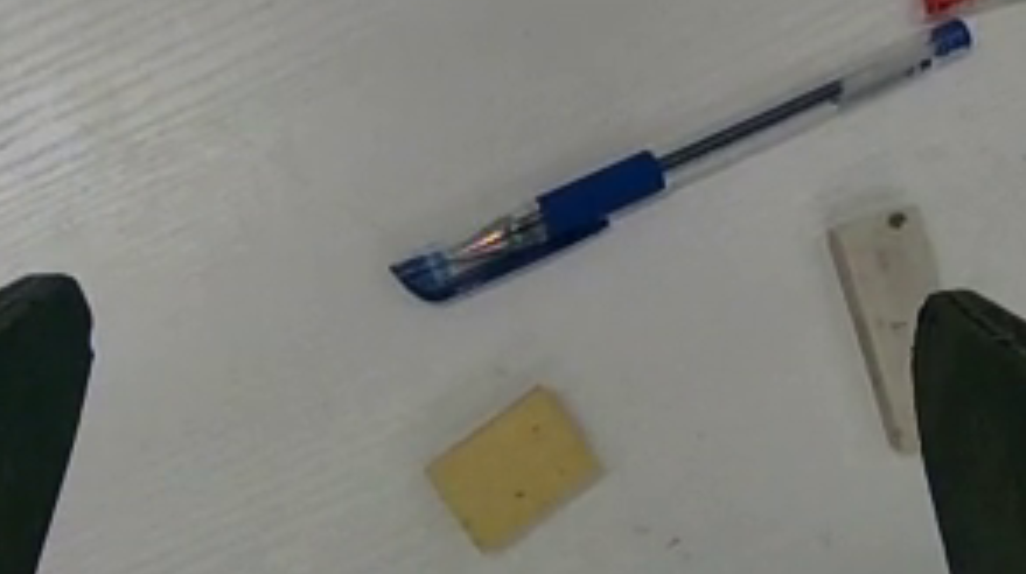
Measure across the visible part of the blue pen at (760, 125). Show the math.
True size ≈ 14.5 cm
Edges: (410, 289), (968, 28)
Apparent size = √((968 - 410)² + (289 - 28)²) = 616 px
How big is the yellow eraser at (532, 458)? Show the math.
True size ≈ 3.2 cm
Edges: (457, 513), (576, 427)
Apparent size = √((576 - 457)² + (513 - 427)²) = 147 px
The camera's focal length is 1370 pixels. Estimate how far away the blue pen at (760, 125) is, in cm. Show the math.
Distance = focal length · true size / apparent size = 1370 · 14.5 / 616 = 32.2 cm
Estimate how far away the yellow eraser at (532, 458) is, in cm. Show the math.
Distance = focal length · true size / apparent size = 1370 · 3.2 / 147 = 29.8 cm
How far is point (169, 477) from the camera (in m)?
0.300
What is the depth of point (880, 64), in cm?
32.5
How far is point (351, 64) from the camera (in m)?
0.318
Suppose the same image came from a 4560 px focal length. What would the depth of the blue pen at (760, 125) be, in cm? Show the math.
Distance = focal length · true size / apparent size = 4560 · 14.5 / 616 = 107.3 cm
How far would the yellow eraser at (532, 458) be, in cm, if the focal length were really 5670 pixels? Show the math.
Distance = focal length · true size / apparent size = 5670 · 3.2 / 147 = 123.4 cm
